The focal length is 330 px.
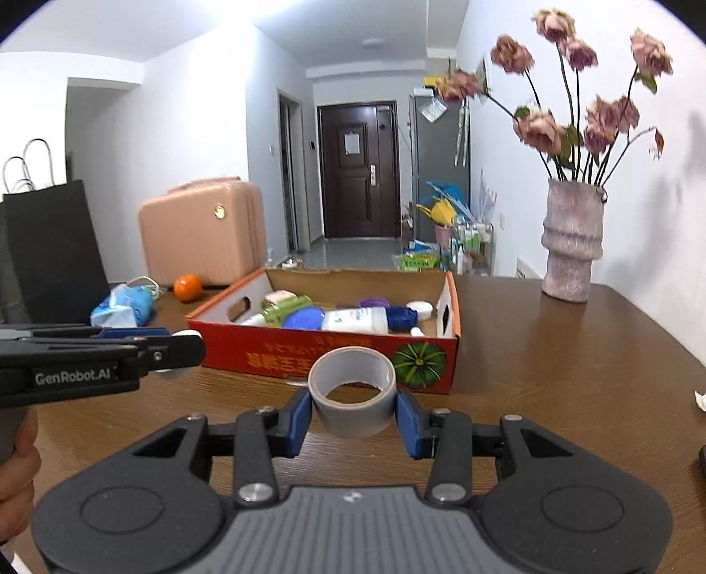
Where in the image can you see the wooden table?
[551, 353]

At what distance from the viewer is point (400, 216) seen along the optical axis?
4762 mm

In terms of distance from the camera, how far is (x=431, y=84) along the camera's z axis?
2.593m

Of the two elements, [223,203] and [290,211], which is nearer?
[223,203]

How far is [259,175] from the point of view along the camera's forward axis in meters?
2.897

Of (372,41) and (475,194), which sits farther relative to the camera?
(372,41)

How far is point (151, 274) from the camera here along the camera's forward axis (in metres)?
0.714

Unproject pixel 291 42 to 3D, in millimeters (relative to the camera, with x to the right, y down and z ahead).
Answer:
(-723, -3206, 2744)

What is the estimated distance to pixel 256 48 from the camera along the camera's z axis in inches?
91.70

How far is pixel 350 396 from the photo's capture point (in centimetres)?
34.7

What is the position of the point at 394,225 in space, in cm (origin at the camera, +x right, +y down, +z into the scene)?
(61.6, -141.8, 483.5)

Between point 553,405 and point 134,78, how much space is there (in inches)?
166.49

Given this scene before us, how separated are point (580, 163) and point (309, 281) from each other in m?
0.552

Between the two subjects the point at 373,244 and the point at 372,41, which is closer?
the point at 372,41

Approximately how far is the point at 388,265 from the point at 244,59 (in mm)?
2673

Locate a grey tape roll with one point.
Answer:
(351,390)

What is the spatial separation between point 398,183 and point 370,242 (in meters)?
1.007

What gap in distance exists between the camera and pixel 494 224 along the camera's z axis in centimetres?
198.5

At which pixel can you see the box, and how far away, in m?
(287, 355), 0.360 m

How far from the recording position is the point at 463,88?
1.313ft
